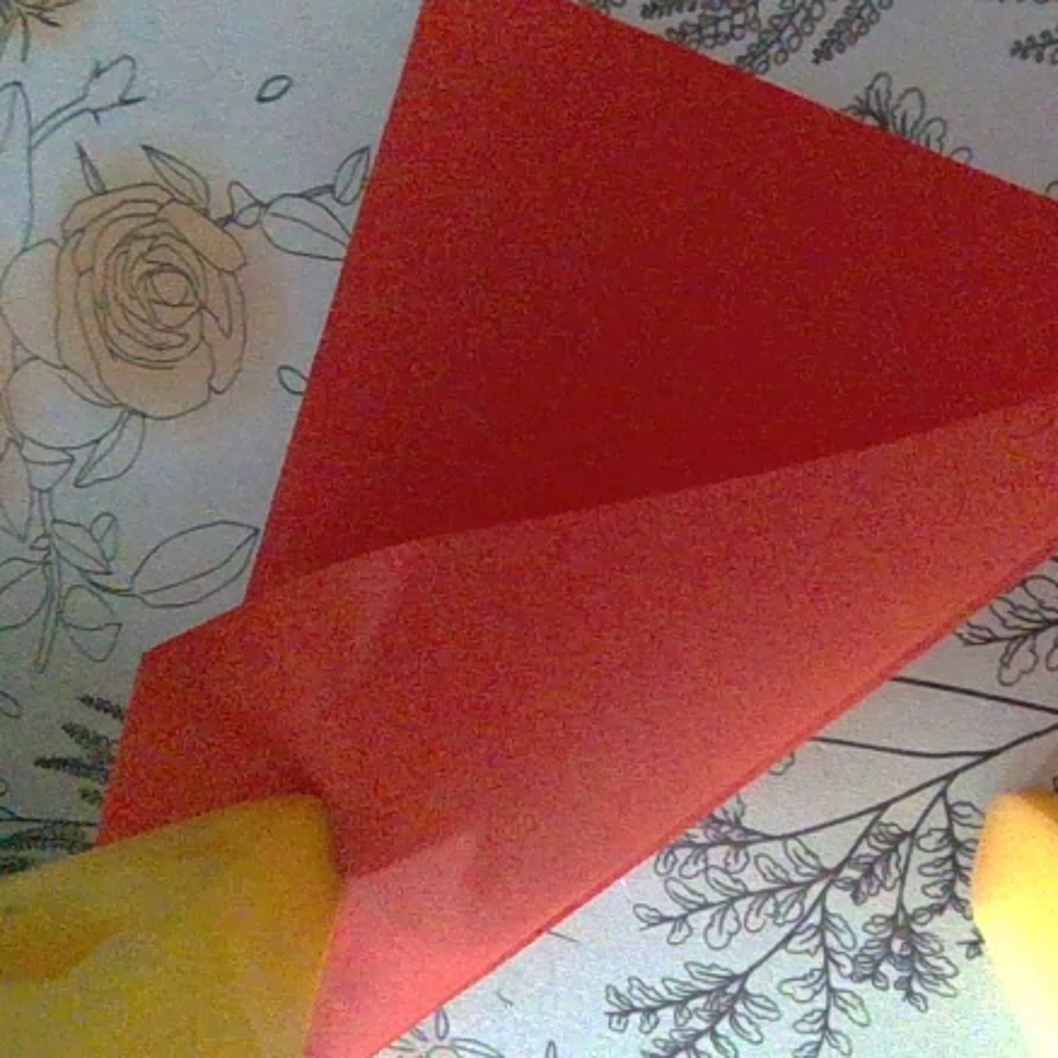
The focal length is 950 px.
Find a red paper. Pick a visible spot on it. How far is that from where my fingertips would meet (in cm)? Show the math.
Where the fingertips would meet: pixel (669, 836), depth ≈ 9.3 cm
Red paper: pixel (711, 387), depth ≈ 8.6 cm
Forward = object depth - fingertip depth = 8.6 - 9.3 = -0.7 cm
Right of the fingertips ≈ 0.4 cm
Down from the fingertips ≈ -4.4 cm
Straight-line distance = √(forward² + right² + down²) = √((-0.7)² + 0.4² + (-4.4)²) = 4.5 cm
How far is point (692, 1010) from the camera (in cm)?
10.5
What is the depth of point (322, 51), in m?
0.094
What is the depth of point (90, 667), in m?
0.119
